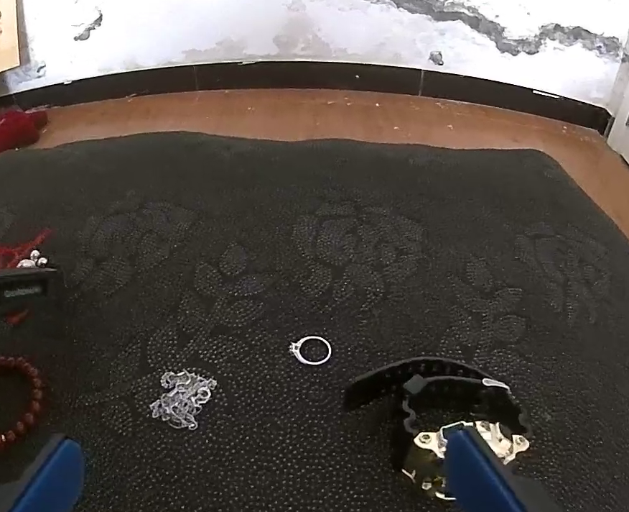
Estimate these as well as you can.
1. I'd like to know which is nearer the camera: point (282, 221) or point (592, 149). Answer in JSON.
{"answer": "point (282, 221)"}
2. Please compare point (247, 323) and point (59, 70) and say which is nearer to the camera. Answer in JSON.
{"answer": "point (247, 323)"}
3. Estimate the camera's range to point (446, 418). [cm] Answer in JSON.
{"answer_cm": 19.2}
4. From point (201, 455), how far is point (446, 418) in cm? Answer in JSON.
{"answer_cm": 11.9}
5. what is distance of point (201, 455) to the camera
[cm] Answer in JSON.
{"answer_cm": 19.0}
6. Could you tell me how far apart point (282, 221) and point (59, 70) really are in cm? Answer in JSON.
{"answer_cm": 158.3}
